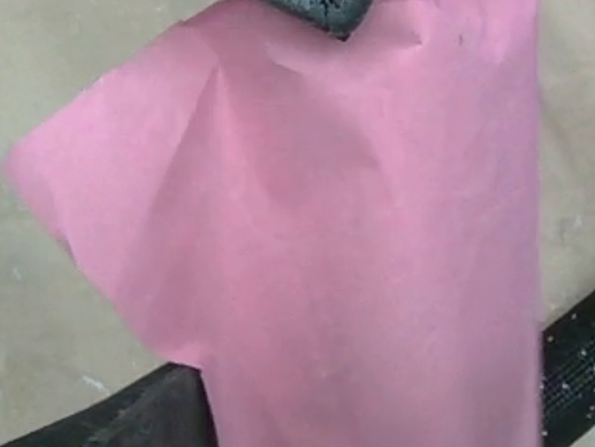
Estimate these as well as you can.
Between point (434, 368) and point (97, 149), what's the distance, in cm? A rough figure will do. 6 cm
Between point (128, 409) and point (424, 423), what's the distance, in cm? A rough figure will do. 5 cm
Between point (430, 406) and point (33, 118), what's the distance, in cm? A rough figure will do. 26 cm
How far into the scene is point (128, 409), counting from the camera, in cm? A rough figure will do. 11 cm
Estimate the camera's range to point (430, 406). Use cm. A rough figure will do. 14 cm
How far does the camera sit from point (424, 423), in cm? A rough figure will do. 14 cm
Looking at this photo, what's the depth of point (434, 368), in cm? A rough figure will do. 14 cm
